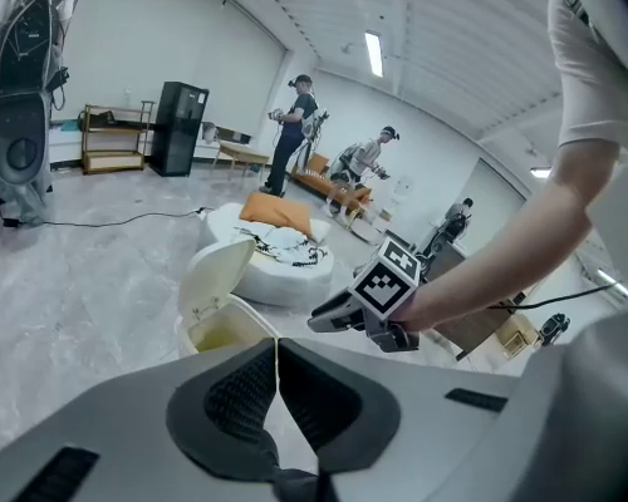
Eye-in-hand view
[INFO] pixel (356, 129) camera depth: 3795 millimetres
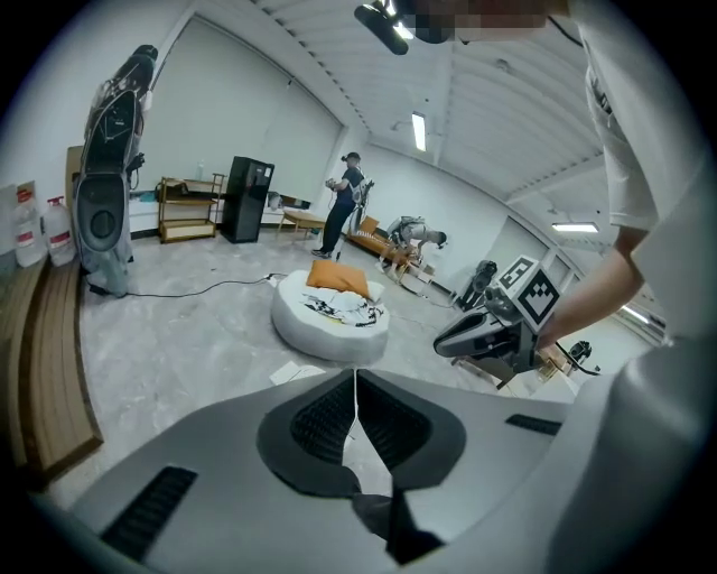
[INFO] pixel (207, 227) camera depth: 1598 millimetres
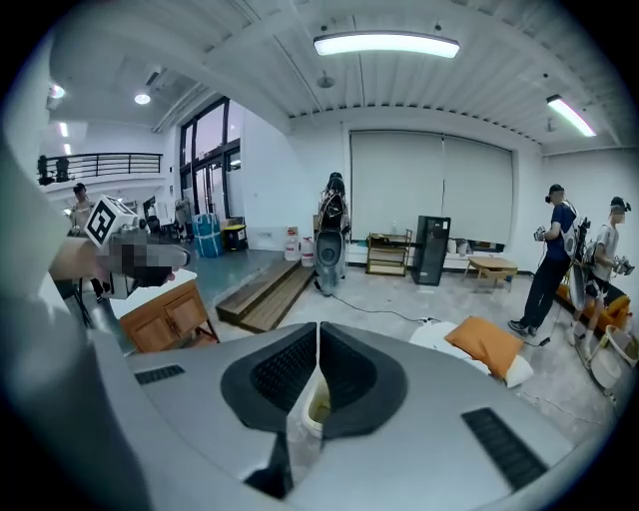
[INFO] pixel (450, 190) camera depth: 2144 millimetres
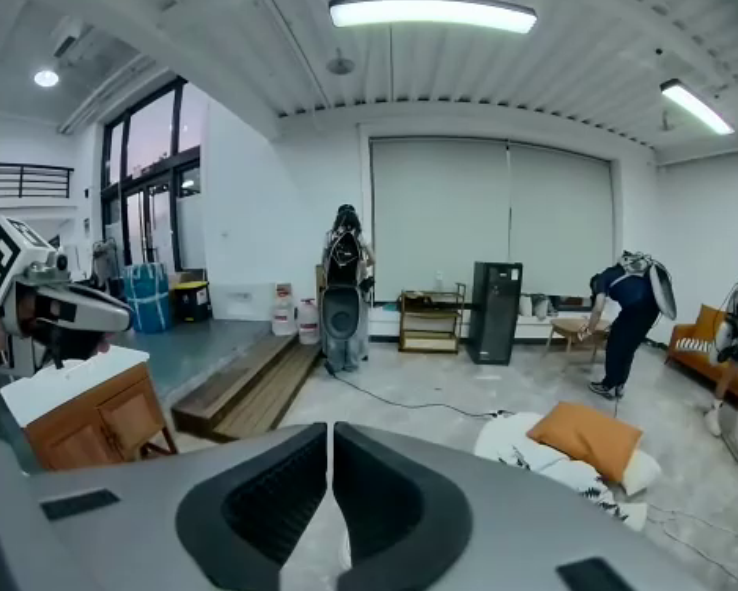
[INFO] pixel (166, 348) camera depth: 1965 millimetres
